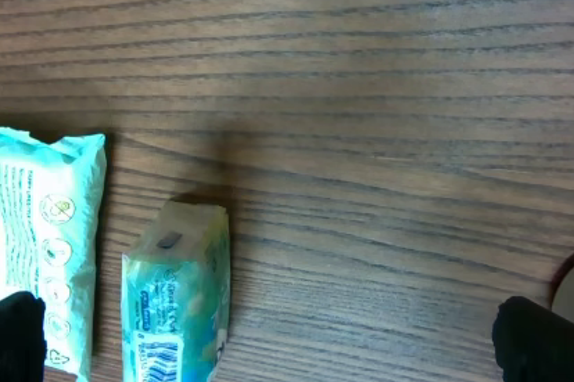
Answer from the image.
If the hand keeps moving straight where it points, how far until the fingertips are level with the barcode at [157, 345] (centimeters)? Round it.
The barcode at [157, 345] is 4 centimeters ahead.
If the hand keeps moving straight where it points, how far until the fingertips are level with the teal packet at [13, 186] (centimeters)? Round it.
The teal packet at [13, 186] is 8 centimeters ahead.
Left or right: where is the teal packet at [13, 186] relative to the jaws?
Should be left.
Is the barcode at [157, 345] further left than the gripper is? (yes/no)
Yes.
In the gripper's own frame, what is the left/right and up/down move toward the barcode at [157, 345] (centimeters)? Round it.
Go 4 centimeters to the left and 5 centimeters down.
